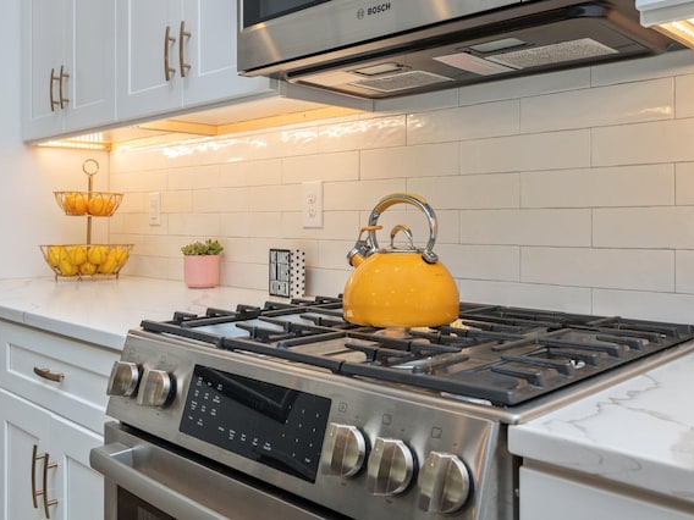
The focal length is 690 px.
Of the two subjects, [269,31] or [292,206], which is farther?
[292,206]

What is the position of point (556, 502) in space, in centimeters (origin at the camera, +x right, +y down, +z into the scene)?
(21, 24, 69)

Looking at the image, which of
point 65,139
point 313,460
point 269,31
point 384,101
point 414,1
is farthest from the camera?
point 65,139

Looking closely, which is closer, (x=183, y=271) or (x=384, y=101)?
(x=384, y=101)

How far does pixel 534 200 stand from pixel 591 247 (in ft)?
0.51

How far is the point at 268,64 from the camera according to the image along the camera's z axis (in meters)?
1.42

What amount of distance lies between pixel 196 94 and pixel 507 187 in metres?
0.80

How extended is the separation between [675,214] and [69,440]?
135cm

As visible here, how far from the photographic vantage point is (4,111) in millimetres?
2502

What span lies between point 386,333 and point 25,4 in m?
2.13

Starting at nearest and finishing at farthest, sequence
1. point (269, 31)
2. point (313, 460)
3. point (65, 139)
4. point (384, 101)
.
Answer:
point (313, 460) → point (269, 31) → point (384, 101) → point (65, 139)

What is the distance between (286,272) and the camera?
6.15ft

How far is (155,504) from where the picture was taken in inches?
41.8

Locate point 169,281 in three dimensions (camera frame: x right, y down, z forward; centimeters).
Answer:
(-62, 7, 243)

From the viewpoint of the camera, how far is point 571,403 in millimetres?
776

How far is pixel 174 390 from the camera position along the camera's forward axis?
3.72 ft

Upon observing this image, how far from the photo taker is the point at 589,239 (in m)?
1.34

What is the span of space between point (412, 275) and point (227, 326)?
394 millimetres

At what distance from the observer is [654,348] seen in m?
1.02

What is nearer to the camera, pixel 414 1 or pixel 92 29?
pixel 414 1

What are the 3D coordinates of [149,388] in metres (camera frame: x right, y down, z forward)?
(-0.33, 0.21, 1.16)

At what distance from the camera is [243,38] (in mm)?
1471

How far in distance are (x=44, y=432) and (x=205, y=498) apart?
2.66 feet
